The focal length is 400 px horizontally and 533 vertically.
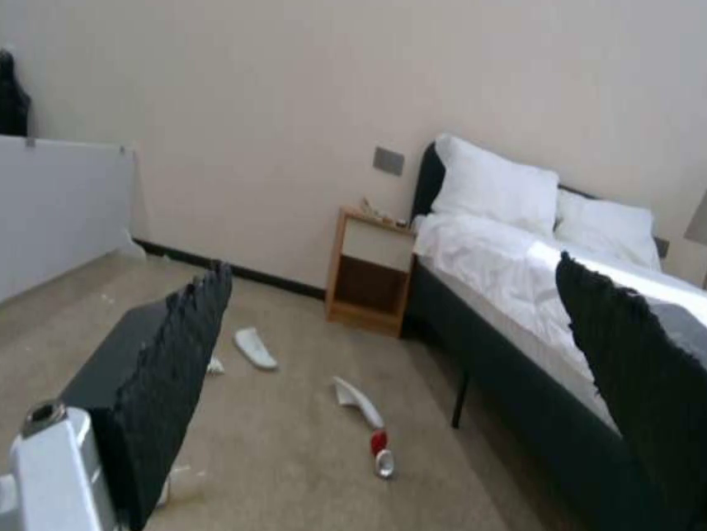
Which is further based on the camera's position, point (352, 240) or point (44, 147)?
point (352, 240)

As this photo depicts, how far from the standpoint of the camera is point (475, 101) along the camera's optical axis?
2340 millimetres

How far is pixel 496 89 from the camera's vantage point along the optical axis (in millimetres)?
2342

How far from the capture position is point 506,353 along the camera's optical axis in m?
1.210

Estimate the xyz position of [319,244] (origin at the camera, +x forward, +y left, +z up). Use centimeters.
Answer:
(234.5, 19.3, 9.2)

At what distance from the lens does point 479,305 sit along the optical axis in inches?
53.85

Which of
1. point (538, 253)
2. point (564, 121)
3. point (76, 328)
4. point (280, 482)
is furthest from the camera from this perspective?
point (564, 121)

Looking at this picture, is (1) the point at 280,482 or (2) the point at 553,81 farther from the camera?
(2) the point at 553,81

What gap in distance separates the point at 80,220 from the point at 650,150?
3161 mm

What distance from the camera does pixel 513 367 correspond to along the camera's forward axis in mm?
1171

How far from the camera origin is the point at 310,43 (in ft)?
7.193

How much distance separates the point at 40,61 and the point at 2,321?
4.256ft

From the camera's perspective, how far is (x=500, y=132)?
93.86 inches

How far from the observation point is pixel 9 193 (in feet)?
4.182

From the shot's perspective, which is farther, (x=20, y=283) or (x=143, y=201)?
(x=143, y=201)

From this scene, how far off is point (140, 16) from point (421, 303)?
5.869ft

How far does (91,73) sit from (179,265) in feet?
2.756

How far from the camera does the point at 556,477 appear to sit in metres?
0.978

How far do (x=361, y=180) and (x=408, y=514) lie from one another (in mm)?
1588

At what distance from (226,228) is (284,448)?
1396 millimetres

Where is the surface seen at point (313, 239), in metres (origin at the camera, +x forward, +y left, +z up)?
(2.337, 0.226, 0.113)

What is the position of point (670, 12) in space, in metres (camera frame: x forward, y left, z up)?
(2.339, -1.877, 1.122)

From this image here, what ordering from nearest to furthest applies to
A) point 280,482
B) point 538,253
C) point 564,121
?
point 280,482
point 538,253
point 564,121
